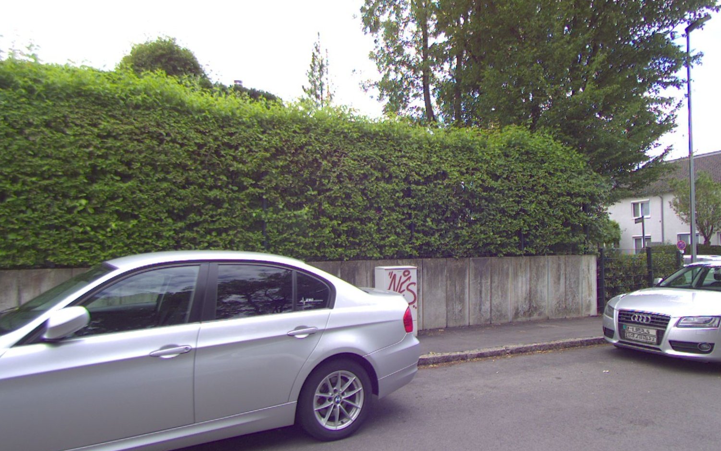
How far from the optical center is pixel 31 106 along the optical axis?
5.86 m

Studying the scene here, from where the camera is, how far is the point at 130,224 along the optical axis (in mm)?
6114

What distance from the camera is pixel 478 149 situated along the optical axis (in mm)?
9116

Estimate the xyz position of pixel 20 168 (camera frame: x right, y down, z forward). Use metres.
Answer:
(-3.85, -0.61, 5.66)

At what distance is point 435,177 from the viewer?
862 centimetres

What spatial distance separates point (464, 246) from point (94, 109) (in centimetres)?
602

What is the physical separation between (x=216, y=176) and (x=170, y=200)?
2.25 feet

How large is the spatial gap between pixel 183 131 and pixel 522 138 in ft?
21.7

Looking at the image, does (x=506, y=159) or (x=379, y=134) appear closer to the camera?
(x=379, y=134)

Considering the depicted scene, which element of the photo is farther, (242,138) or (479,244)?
(479,244)

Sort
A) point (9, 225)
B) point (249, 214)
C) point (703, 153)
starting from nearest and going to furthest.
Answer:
point (9, 225), point (249, 214), point (703, 153)

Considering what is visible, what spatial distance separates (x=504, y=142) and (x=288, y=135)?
4590 mm

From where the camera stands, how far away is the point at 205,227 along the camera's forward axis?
680 centimetres

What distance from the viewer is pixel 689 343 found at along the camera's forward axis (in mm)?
5593

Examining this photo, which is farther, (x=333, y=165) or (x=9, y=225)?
(x=333, y=165)

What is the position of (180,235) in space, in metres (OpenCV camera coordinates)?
(-2.38, 0.13, 6.45)

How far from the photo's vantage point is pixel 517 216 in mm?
9006

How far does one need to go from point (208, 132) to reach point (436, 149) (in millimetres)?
3907

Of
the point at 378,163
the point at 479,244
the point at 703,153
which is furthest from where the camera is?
the point at 703,153

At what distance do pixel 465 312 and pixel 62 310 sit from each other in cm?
676

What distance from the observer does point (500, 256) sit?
880 centimetres

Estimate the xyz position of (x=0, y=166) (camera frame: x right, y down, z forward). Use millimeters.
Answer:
(-4000, -618, 5568)

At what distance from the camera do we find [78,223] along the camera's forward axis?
619 cm
